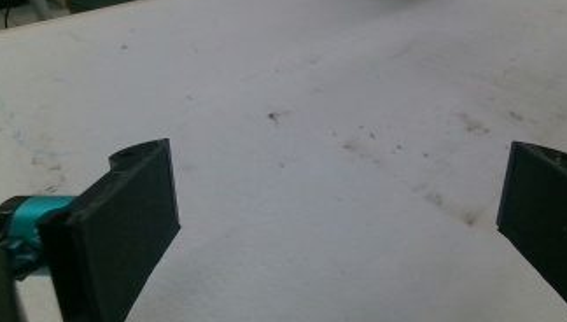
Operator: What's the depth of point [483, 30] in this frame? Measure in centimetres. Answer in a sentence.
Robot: The distance from the camera to point [483, 30] is 32.7 cm.
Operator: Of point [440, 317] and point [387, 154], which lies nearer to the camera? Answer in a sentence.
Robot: Measured from the camera, the closer of point [440, 317] and point [387, 154] is point [440, 317].
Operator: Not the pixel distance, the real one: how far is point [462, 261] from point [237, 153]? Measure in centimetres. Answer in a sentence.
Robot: The distance separating point [462, 261] and point [237, 153] is roughly 11.7 cm.
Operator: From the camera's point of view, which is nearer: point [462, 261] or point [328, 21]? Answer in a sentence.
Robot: Comparing how far point [462, 261] and point [328, 21] are from the camera, the nearer is point [462, 261].
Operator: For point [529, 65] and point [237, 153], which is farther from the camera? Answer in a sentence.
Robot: Ranking point [529, 65] and point [237, 153] by depth, the farther comes out as point [529, 65].
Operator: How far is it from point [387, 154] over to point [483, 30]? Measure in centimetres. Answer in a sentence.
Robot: The distance separating point [387, 154] and point [483, 30] is roughly 21.4 cm.
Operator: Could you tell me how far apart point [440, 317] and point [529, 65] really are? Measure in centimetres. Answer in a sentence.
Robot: The distance of point [440, 317] from point [529, 65] is about 23.4 cm.
